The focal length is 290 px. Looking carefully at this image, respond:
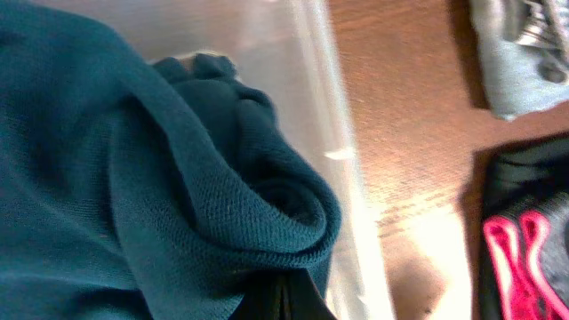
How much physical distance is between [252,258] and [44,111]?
0.320 ft

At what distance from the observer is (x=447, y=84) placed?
24.6 centimetres

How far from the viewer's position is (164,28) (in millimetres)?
198

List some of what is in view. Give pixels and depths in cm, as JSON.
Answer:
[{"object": "teal garment", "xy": [133, 178], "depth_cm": 9.1}]

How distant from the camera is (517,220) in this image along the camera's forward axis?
0.236 metres

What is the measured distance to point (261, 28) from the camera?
0.211 meters

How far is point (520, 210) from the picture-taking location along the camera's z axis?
9.42 inches

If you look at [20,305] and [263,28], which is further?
[263,28]

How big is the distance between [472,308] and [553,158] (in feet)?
0.519

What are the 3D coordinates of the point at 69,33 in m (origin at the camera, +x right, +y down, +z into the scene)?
(-0.078, -0.046, 0.104)

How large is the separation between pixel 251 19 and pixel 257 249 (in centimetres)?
18.4

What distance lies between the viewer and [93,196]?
0.104 m

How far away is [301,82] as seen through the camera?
8.68 inches

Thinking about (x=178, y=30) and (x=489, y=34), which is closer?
(x=178, y=30)

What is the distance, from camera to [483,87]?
0.831 ft

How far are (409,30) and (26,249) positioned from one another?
0.906ft

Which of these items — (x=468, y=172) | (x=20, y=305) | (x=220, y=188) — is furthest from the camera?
(x=468, y=172)

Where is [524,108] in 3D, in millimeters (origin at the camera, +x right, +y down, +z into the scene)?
(192, -42, 230)
